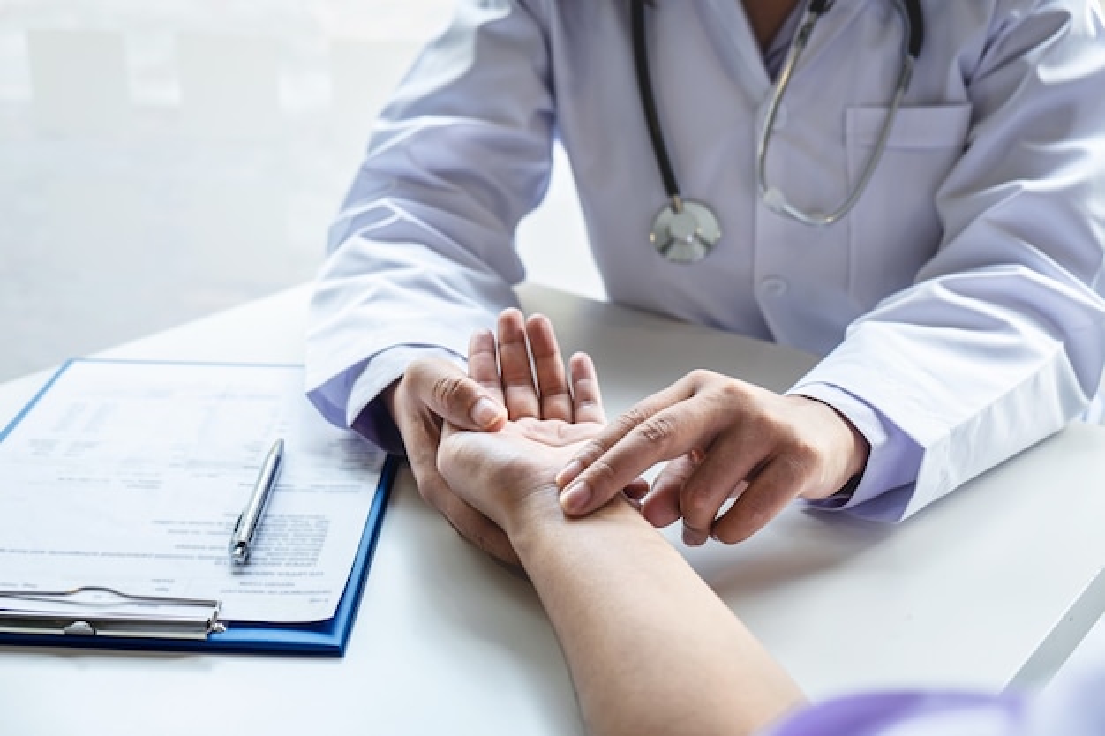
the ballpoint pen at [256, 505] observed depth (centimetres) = 145.0
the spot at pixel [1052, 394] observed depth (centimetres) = 159.4
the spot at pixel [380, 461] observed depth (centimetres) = 157.2
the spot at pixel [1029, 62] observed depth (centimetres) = 171.0
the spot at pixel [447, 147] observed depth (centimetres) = 188.3
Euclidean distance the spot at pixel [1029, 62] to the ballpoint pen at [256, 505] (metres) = 0.839
